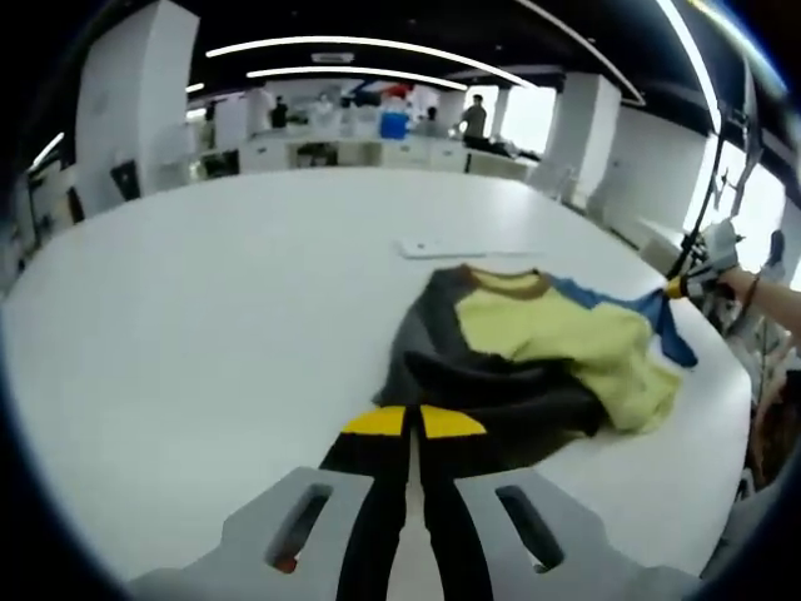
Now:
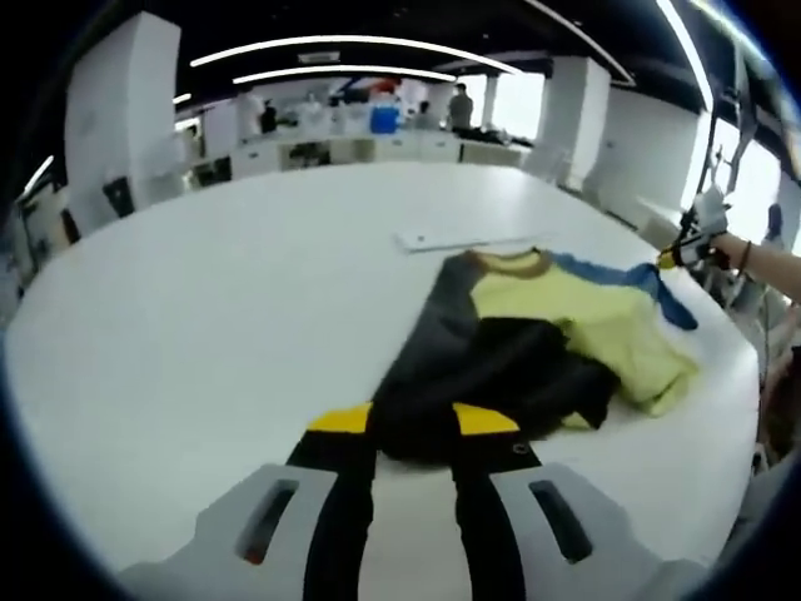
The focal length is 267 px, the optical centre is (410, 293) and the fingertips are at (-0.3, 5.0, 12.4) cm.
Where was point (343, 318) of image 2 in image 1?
[336, 320]
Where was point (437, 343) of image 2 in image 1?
[419, 352]
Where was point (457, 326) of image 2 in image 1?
[439, 338]
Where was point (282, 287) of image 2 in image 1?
[280, 285]
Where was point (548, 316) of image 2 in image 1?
[540, 337]
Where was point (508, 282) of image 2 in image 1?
[501, 301]
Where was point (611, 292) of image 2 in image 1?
[608, 314]
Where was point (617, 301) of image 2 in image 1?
[610, 324]
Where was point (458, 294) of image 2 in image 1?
[443, 307]
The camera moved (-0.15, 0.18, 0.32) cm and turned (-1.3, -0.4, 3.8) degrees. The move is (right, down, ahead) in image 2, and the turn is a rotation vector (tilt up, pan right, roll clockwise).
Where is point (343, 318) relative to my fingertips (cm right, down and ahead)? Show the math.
Same point in image 1: (336, 320)
Lens distortion: small
Without the rotation = (336, 320) rotated by (1.3, 0.4, -3.8) degrees = (340, 319)
Parallax in x = 340 - 343 = -3 px, too small to triangulate
Depth ≈ 24.0 cm
Right of the camera = (x - centre x) · depth / focal length = (343 - 410) · 24.0 / 267 = -6.0 cm
Down from the camera = (y - centre y) · depth / focal length = (318 - 293) · 24.0 / 267 = 2.2 cm
From the fingertips = (right, down, depth) - fingertips = (-6.0, 2.2, 24.0) - (-0.3, 5.0, 12.4) = (-5.7, -2.8, 11.6) cm
Is that point where the fingertips would close? no
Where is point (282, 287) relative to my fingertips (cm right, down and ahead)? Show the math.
Same point in image 1: (280, 285)
Lens distortion: small
Without the rotation = (280, 285) rotated by (1.3, 0.4, -3.8) degrees = (282, 288)
Parallax in y = 288 - 287 = 1 px, too small to triangulate
Depth ≈ 27.0 cm
Right of the camera ≈ -14.1 cm
Down from the camera ≈ -0.7 cm
From the fingertips = (right, down, depth) - fingertips = (-14.1, -0.7, 27.0) - (-0.3, 5.0, 12.4) = (-13.8, -5.7, 14.6) cm
Is that point where the fingertips would close? no
